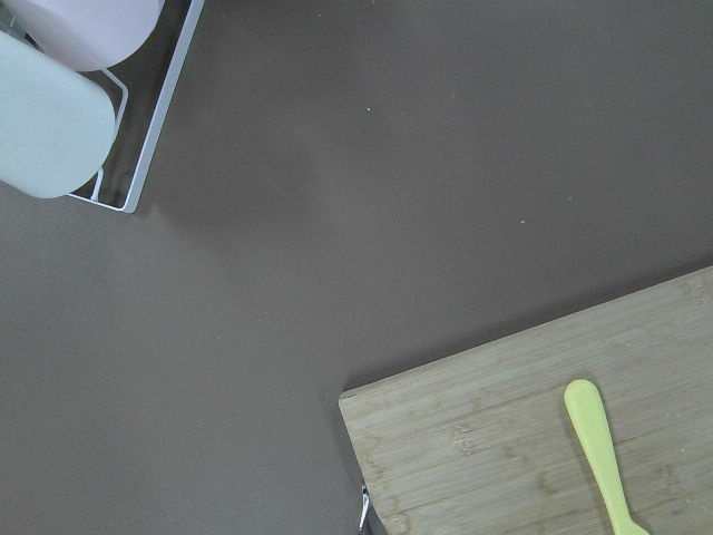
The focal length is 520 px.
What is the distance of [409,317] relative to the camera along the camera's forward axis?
365mm

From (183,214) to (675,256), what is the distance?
1.136 ft

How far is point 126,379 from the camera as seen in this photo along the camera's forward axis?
38.0cm

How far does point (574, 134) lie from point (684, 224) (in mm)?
96

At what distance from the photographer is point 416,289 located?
0.365 m

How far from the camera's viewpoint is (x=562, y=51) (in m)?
0.361

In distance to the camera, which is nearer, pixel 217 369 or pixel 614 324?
pixel 614 324

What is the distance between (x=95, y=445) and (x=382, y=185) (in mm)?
283

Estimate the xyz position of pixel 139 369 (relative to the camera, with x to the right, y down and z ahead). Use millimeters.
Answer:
(-159, 72, 379)

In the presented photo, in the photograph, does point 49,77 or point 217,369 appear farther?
point 217,369

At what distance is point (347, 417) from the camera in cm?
35.2

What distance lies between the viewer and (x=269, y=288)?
1.226 ft

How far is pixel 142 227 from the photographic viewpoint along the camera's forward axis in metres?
0.383

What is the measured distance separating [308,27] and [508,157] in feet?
0.567

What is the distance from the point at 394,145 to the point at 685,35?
8.38 inches

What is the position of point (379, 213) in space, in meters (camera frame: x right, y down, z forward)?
(0.016, -0.041, 0.369)

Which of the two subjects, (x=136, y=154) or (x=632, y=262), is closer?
(x=632, y=262)

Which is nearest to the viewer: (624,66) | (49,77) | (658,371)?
(49,77)

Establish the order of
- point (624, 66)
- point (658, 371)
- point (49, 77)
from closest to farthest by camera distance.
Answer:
point (49, 77)
point (658, 371)
point (624, 66)

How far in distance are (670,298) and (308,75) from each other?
290mm

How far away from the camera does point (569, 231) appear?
1.172 ft

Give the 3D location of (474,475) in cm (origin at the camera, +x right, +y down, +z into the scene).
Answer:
(7.8, 13.6, 34.4)

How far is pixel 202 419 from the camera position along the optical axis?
1.230 ft
